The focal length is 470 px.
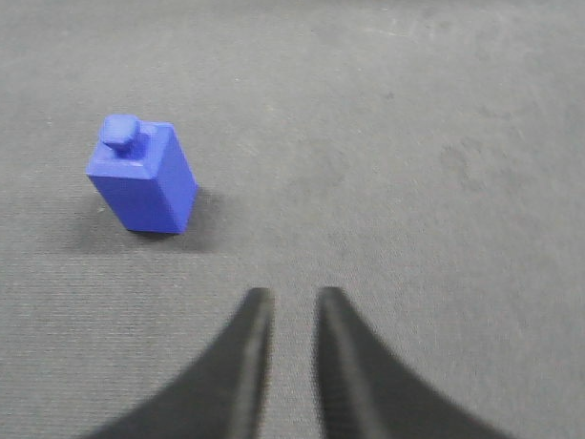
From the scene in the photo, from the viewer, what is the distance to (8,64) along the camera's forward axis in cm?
46.2

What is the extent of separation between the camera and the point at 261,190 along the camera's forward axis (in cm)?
35.8

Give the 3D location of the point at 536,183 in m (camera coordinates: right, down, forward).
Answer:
(0.177, -0.026, 0.343)

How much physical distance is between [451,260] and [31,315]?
27.9 cm

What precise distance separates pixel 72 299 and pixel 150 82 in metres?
0.212

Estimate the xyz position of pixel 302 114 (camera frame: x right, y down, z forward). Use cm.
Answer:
(0.9, -8.9, 39.8)

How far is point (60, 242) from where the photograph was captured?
346 mm

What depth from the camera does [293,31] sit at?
459mm

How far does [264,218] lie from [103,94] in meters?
0.206

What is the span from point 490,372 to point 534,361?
0.090 ft

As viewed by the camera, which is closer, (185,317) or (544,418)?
(544,418)

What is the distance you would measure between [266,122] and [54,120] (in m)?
0.187

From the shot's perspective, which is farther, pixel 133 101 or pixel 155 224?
pixel 133 101

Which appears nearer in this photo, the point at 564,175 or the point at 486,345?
the point at 486,345

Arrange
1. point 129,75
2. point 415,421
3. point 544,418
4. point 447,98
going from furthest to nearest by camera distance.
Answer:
point 129,75 > point 447,98 > point 544,418 > point 415,421

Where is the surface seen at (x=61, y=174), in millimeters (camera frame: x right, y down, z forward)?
(-184, -36, 381)

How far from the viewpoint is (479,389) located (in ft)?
0.894

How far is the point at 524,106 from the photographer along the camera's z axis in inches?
15.12

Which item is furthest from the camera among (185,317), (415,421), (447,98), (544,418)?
(447,98)

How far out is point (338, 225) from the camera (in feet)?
1.103

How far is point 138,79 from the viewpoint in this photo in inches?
17.18

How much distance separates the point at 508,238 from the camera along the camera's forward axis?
321 mm

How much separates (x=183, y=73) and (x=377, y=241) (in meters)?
0.247
